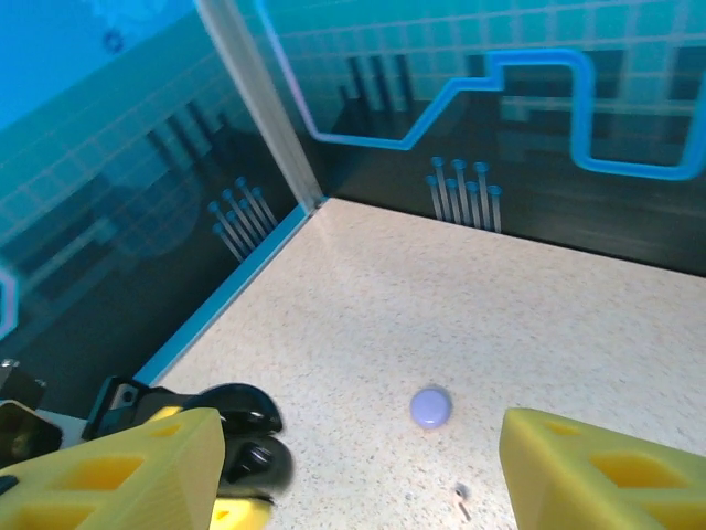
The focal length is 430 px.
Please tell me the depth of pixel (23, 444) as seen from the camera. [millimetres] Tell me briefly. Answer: Roughly 170 mm from the viewpoint.
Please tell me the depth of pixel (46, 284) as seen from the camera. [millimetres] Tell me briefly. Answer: Roughly 627 mm from the viewpoint.
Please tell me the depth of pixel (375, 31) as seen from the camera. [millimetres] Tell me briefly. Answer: Roughly 585 mm from the viewpoint.
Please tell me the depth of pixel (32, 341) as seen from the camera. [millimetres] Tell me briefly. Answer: Roughly 632 mm from the viewpoint.
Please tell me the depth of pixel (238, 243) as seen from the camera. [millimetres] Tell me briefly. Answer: Roughly 875 mm from the viewpoint.
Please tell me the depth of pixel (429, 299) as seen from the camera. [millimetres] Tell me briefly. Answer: Roughly 665 mm from the viewpoint.
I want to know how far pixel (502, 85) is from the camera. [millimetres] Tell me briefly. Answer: 534 mm, roughly.
